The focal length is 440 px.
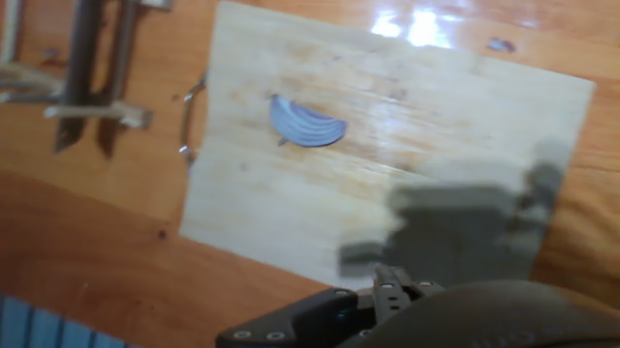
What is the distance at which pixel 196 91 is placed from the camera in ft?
1.462

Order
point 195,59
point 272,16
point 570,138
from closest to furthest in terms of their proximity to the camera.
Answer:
point 570,138 < point 272,16 < point 195,59

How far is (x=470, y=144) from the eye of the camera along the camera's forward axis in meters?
0.383

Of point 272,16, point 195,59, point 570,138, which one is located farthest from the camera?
point 195,59

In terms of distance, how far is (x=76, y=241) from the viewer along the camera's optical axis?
0.503 meters

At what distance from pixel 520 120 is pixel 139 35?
1.227 feet

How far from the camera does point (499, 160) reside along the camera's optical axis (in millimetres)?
380

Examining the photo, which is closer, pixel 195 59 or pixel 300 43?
pixel 300 43

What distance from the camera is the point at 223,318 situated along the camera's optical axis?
1.560ft

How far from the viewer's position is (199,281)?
0.476m

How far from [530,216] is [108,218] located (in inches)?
17.02

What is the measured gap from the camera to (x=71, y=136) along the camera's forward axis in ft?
1.373

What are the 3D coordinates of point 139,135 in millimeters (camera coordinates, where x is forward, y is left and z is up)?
(468, 188, 43)

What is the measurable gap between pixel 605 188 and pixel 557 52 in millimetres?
123

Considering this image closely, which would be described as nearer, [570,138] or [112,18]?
[570,138]

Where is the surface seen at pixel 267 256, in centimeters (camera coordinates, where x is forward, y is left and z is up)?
(44.7, 4.9, -8.3)

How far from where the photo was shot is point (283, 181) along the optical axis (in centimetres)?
42.6

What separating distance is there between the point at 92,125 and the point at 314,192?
0.257 metres

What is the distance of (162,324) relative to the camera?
19.44 inches

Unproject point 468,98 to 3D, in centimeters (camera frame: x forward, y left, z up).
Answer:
(37.9, -13.1, 6.7)

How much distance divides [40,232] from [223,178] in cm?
24.7

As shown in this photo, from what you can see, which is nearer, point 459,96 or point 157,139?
point 459,96

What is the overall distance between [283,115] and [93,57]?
0.204 meters
